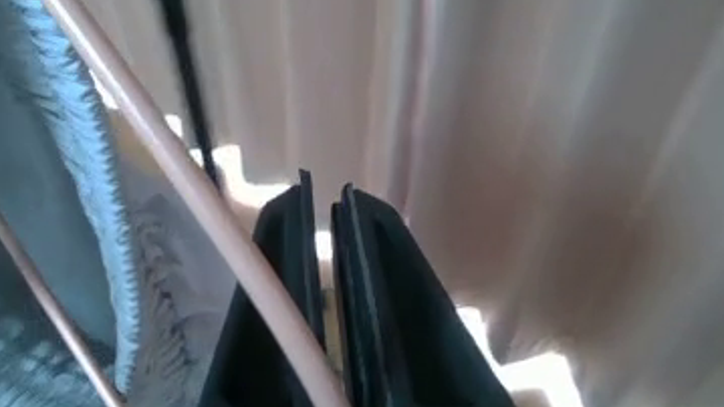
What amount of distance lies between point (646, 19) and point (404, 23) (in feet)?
0.824

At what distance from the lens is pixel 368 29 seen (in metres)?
0.790

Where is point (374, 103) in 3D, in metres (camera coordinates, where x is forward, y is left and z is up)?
(0.876, -0.015, 0.130)

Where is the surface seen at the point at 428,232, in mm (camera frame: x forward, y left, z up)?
(1009, -99, -45)

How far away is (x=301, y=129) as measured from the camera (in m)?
1.002

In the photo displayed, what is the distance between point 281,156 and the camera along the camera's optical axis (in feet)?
3.541

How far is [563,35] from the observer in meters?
0.665

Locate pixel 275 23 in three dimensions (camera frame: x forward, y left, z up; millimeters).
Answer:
(869, 115, 237)

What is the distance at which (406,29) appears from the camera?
766 millimetres

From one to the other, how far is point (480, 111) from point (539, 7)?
16.4 centimetres

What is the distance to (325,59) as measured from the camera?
2.835ft

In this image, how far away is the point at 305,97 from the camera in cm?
94.1

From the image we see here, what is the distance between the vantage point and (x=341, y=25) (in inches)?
31.61

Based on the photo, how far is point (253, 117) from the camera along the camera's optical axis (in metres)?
1.042
